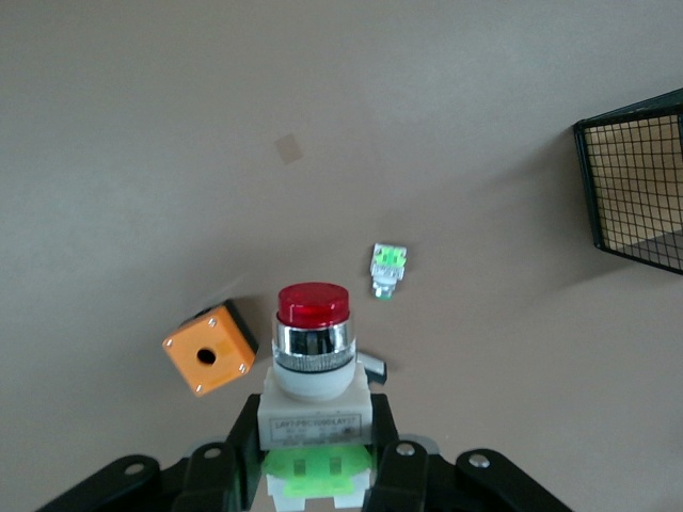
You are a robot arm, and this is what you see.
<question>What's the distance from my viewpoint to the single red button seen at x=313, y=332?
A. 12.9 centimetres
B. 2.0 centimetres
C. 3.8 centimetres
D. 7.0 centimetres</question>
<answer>A</answer>
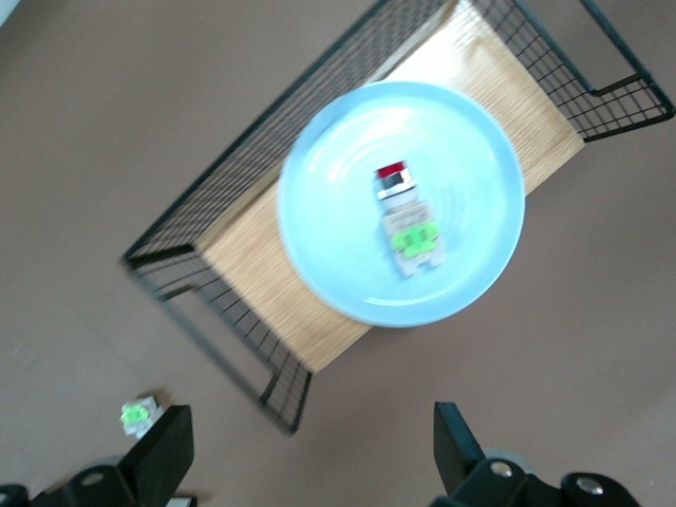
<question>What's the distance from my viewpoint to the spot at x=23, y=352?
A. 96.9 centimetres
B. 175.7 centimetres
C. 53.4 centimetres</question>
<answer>C</answer>
